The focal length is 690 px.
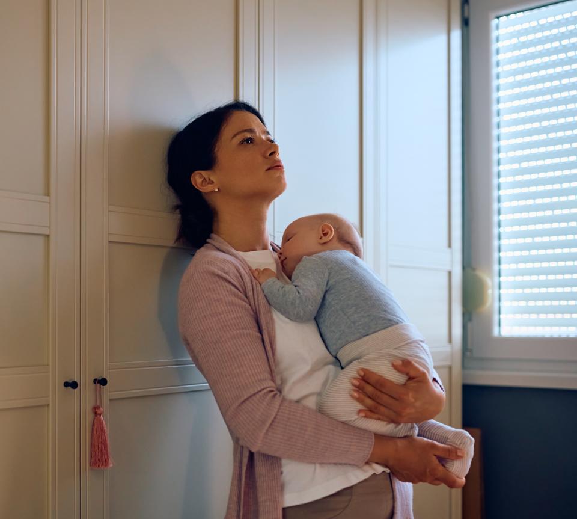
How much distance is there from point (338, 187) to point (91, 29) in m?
0.97

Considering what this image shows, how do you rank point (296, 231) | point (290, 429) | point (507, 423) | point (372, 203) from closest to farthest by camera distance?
1. point (290, 429)
2. point (296, 231)
3. point (372, 203)
4. point (507, 423)

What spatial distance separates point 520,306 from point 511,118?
2.57 feet

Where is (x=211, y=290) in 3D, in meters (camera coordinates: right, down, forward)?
(-0.15, 0.06, 1.37)

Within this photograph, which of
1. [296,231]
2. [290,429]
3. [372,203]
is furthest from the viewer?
[372,203]

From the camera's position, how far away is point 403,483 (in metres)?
1.48

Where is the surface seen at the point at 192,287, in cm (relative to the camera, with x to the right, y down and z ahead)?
(-19, 6, 139)

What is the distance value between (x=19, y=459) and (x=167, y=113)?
848mm

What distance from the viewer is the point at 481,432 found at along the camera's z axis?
9.13 feet

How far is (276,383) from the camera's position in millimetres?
1407

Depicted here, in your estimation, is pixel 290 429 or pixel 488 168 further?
pixel 488 168

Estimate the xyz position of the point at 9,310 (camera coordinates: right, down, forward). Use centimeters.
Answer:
(-53, 10, 131)

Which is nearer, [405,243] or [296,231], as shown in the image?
[296,231]

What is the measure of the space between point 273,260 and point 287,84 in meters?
0.66

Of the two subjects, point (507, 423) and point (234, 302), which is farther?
point (507, 423)

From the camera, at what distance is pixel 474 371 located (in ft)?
9.31

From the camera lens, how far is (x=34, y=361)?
4.39 ft

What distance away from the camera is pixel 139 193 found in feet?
5.20

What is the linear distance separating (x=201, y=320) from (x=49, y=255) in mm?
333

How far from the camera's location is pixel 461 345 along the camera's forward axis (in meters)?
2.86

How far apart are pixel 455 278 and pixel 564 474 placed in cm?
85

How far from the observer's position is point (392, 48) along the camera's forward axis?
2523 millimetres

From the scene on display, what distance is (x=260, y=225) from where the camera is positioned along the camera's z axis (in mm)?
1676
